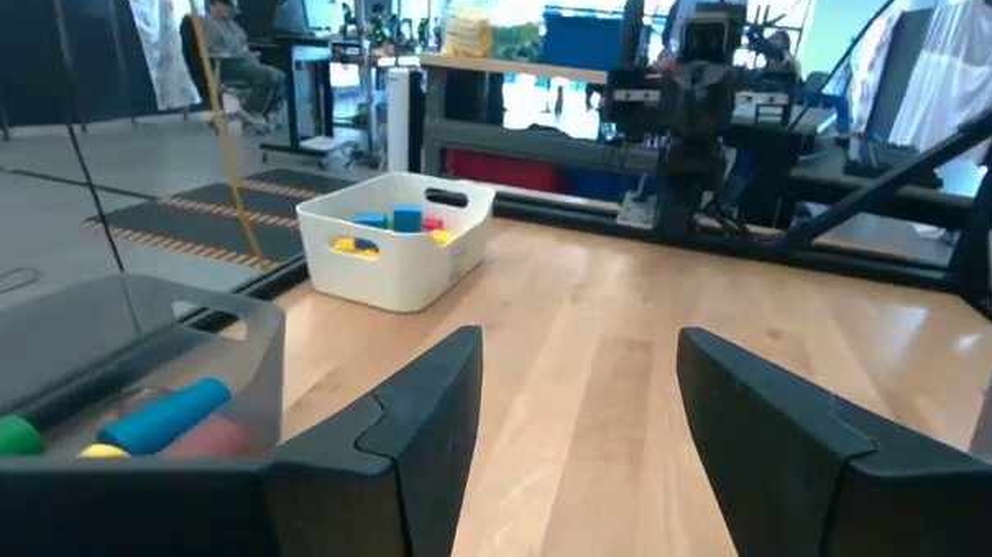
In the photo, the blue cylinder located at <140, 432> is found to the left of the gripper.
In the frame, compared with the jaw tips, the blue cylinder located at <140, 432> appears lower.
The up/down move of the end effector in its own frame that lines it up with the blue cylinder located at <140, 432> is 125 millimetres down.
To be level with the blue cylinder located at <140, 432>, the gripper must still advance 138 millimetres.
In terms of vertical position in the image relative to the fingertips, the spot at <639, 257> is further up.
